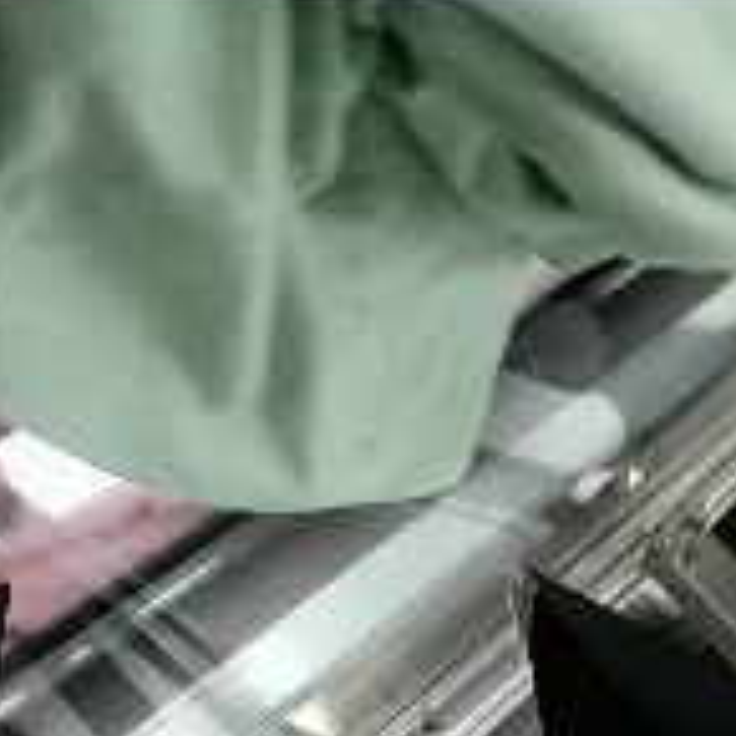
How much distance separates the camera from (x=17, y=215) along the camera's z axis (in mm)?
238

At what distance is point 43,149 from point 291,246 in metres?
0.077

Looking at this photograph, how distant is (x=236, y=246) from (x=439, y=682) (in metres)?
0.232

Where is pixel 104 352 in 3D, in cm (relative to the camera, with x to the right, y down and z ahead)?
(-5.9, -0.4, 27.0)

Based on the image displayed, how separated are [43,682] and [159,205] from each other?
0.133m

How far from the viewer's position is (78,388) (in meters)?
0.269

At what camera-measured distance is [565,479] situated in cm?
46.1

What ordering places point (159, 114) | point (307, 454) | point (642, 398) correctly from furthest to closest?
point (642, 398)
point (307, 454)
point (159, 114)

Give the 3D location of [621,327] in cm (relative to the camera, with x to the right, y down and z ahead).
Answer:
(9.4, -1.5, 46.6)

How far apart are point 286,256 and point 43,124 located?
8.0cm

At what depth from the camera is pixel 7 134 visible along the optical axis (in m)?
0.226

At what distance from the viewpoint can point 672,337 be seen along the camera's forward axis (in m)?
0.485

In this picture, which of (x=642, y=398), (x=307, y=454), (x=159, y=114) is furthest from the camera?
(x=642, y=398)

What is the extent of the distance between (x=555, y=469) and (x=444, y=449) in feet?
0.265

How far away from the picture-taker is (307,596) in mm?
366

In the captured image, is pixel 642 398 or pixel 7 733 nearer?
pixel 7 733

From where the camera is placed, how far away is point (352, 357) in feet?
1.082

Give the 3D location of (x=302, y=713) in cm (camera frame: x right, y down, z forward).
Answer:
(-2.1, 11.2, 39.1)

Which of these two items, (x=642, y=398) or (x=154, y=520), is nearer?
(x=154, y=520)

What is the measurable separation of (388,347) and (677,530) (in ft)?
0.754

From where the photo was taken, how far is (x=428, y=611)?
428 mm

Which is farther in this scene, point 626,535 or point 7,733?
point 626,535

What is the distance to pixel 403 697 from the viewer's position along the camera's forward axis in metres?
0.437
